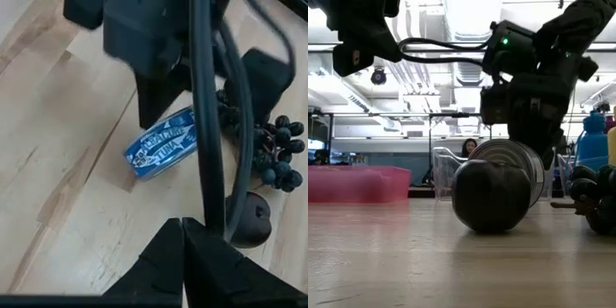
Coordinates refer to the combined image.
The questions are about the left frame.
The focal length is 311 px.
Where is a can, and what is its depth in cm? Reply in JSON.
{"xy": [161, 148], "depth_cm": 25.4}
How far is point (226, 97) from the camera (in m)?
0.370
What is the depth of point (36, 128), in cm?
29.4
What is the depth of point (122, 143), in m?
0.324
